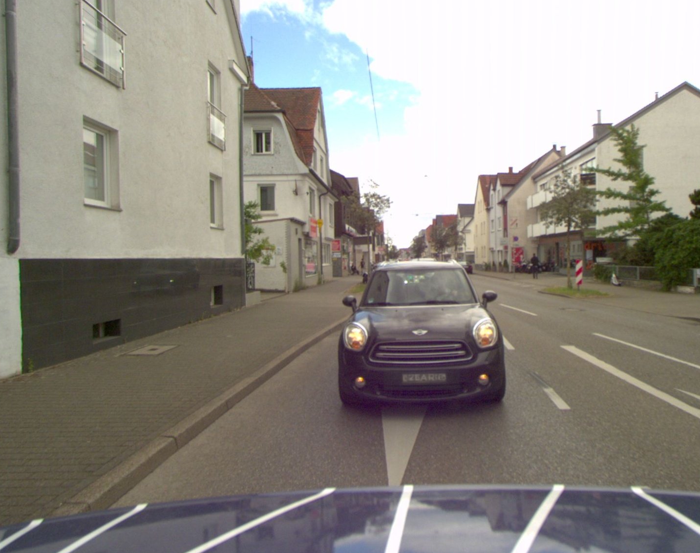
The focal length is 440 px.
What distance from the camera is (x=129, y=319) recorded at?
860 cm

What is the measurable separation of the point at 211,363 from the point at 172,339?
260 cm

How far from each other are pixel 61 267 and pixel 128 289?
1.57 meters

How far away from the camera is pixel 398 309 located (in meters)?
6.48

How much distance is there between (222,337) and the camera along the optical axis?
9.88 m

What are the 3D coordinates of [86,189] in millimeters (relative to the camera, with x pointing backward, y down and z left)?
(-8205, -1494, 4373)

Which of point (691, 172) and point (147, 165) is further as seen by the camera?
point (691, 172)

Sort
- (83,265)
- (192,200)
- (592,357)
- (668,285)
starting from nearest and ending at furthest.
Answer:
1. (592,357)
2. (83,265)
3. (192,200)
4. (668,285)

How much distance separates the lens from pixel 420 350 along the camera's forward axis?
4214 mm

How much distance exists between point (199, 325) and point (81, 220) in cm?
442

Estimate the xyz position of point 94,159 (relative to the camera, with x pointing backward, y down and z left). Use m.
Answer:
(-8.19, -2.00, 4.26)

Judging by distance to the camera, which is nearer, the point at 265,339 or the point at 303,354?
the point at 303,354

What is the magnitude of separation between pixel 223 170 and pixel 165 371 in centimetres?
738

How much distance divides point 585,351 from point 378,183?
17.4 meters

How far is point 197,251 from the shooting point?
37.1 feet

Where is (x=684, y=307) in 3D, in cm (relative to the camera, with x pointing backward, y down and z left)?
(-1269, 98, -1053)

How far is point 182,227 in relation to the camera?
414 inches

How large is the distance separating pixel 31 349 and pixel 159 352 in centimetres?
214

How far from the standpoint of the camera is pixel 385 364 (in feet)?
14.1

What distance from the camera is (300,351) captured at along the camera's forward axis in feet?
26.9

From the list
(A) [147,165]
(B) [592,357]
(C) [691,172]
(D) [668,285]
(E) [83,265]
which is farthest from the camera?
(C) [691,172]

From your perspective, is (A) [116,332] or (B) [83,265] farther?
(A) [116,332]

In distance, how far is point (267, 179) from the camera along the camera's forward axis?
23.6 meters
